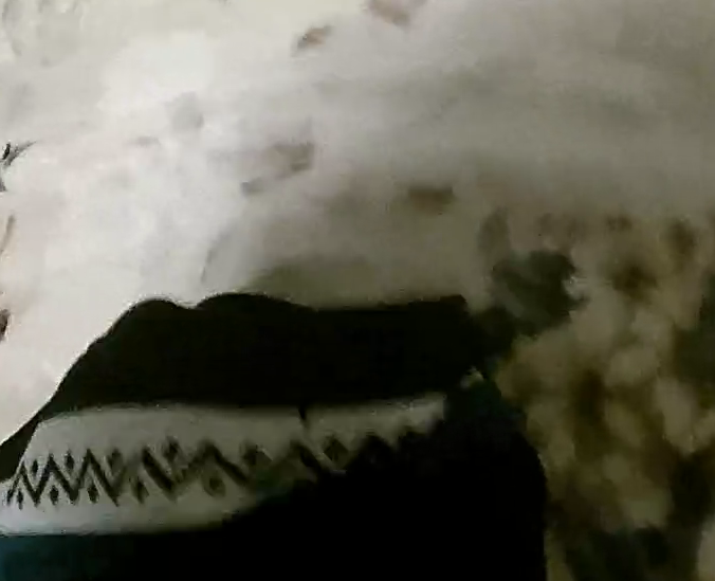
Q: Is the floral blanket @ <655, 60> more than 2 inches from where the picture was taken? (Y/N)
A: Y.
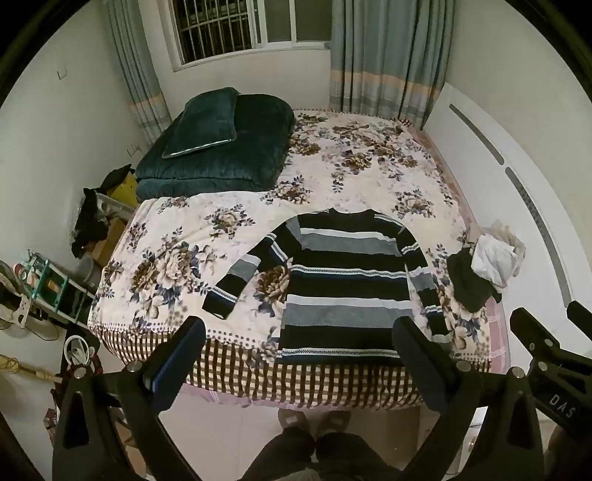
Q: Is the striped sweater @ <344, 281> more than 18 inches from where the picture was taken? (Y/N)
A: Y.
